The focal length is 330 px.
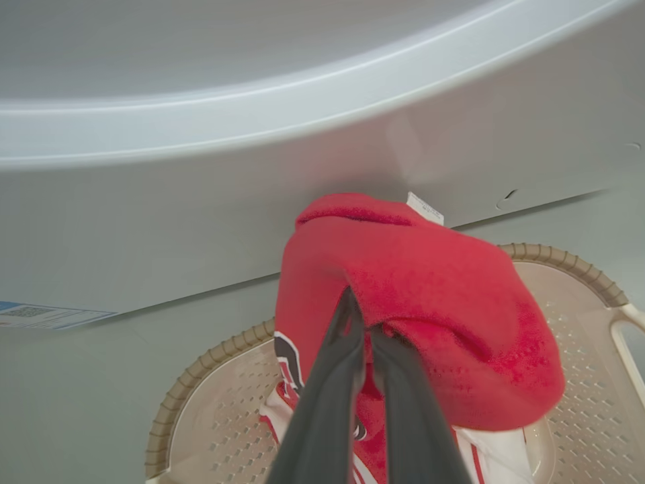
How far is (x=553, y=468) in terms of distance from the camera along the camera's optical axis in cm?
23.1

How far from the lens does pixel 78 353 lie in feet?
1.094

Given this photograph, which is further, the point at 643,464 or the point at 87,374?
the point at 87,374

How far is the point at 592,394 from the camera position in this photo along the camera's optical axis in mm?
182

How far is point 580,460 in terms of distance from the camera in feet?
0.664

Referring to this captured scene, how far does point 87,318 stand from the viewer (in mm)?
287

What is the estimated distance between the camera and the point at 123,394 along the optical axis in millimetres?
322

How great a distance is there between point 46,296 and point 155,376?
0.472 ft

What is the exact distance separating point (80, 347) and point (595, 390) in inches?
17.03

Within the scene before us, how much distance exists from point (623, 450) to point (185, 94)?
0.956ft

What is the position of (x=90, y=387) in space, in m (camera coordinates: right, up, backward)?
(-0.220, -0.139, -0.326)

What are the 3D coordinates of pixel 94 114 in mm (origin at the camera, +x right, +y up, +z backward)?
(-78, 43, -122)

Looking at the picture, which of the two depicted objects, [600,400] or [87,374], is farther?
[87,374]

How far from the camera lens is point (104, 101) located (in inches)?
4.78

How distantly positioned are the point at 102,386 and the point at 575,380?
40.2 cm

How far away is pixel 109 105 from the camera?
12.2 centimetres

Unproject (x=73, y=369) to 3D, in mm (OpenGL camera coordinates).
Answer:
(-237, -122, -331)

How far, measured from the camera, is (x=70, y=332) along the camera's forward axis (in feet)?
1.109

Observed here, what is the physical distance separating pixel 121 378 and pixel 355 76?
1.131 feet
